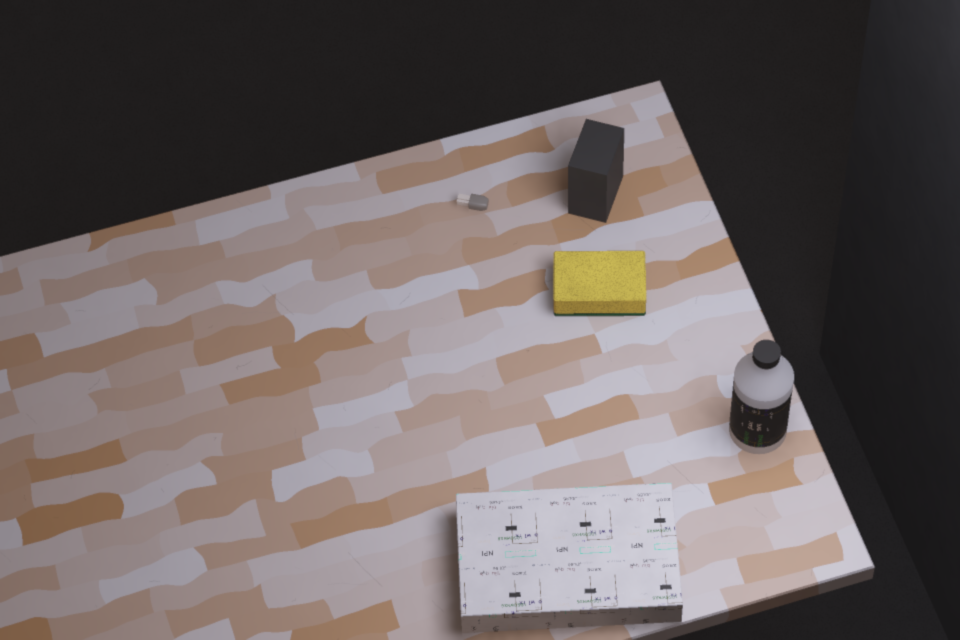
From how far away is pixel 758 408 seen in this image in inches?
115.43

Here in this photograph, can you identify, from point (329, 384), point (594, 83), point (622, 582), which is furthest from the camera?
point (594, 83)

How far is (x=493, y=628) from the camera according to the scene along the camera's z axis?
2898 mm

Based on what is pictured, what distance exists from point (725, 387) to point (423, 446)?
35.1 cm

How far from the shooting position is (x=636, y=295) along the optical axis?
10.142 ft

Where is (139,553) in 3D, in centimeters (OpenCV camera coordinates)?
(-37.6, 25.8, 296.9)

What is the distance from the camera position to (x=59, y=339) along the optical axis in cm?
312.4

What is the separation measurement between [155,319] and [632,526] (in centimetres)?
62.6

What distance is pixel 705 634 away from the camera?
3.77 meters

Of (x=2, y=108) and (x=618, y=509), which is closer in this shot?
(x=618, y=509)

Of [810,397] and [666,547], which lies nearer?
[666,547]

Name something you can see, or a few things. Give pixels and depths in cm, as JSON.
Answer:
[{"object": "box", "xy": [595, 170], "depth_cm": 311.2}]

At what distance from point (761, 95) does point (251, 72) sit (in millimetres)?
819

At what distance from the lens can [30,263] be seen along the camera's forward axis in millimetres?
3183

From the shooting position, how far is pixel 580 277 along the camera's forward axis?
3.11 metres

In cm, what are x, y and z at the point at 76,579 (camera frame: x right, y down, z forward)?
(-44.3, 28.5, 295.4)

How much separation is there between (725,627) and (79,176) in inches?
49.64

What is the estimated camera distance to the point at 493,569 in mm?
2899
